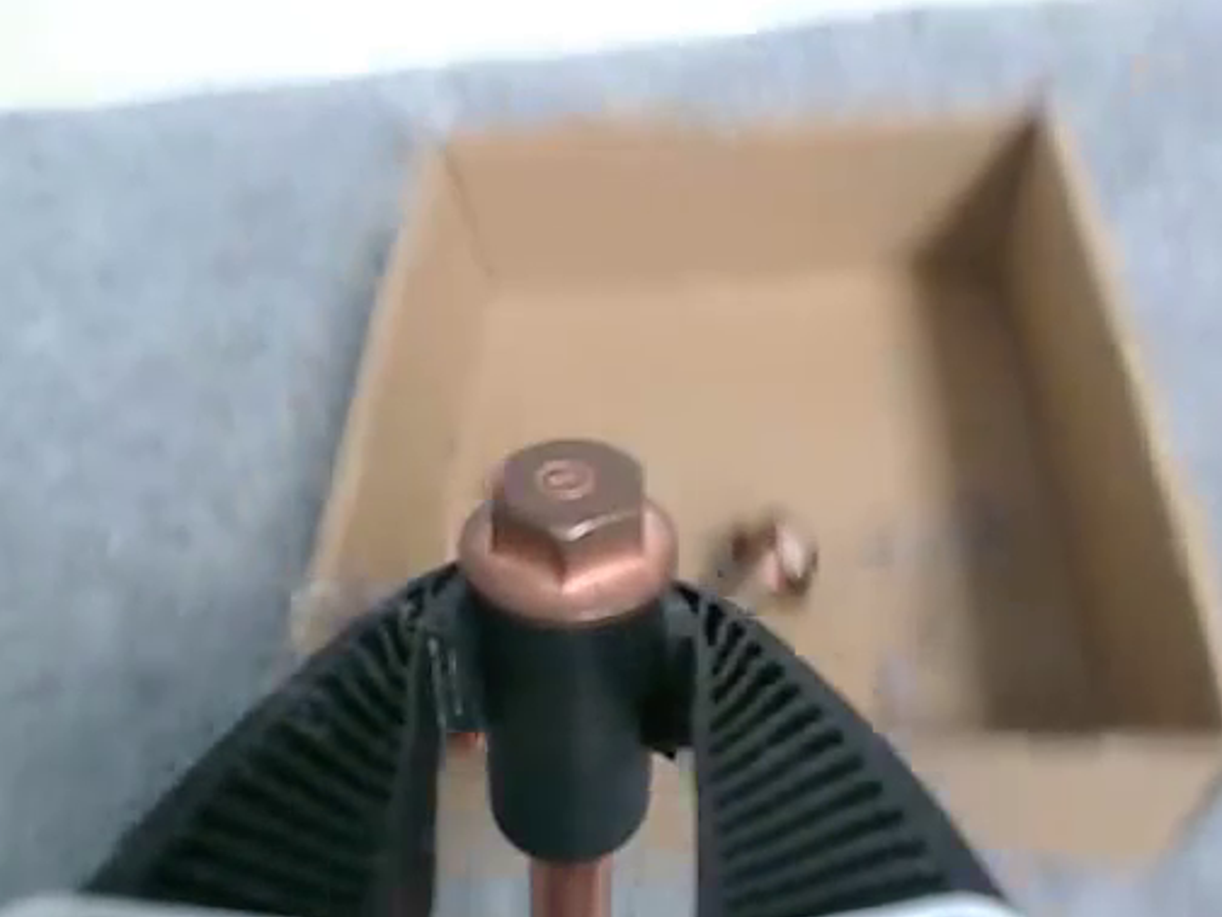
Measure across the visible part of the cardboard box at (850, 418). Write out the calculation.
Physical span ≈ 17.4 cm
Edges: (399, 244), (1208, 556)
Apparent span = √((1208 − 399)² + (556 − 244)²) = 867 px
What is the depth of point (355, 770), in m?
0.090
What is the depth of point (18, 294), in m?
0.335
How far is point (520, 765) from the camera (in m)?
0.112
